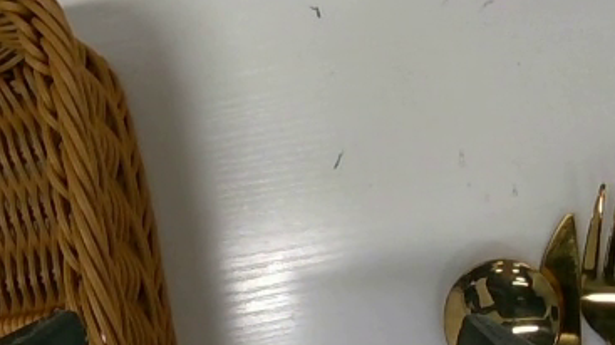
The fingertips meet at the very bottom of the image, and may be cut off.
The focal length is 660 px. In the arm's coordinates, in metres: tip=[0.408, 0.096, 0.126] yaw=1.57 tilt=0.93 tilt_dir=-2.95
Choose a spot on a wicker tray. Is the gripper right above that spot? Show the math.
Wicker tray: at (103, 235)
Going straight down, the gripper lands at: (348, 305)
Error right in the picture: about -0.070 m
Error up in the picture: about 0.025 m
Picture right, in the arm's axes = (cos(yaw), sin(yaw)) = (cos(1.57), sin(1.57)) = (0.001, 1.000)
Picture up, in the arm's axes = (-sin(yaw), cos(yaw)) = (-1.000, 0.001)
Move = error right * picture right + error up * picture up = -0.070 * (0.001, 1.000) + 0.025 * (-1.000, 0.001) = (-0.025, -0.070) m
Target = tip + move = (0.408, 0.096) + (-0.025, -0.070) = (0.383, 0.026) m
Length of the move = sqrt((-0.025)^2 + (-0.070)^2) = 0.074 m
Lined up (within 0.02 m)? 0.074 >= 0.02, so no
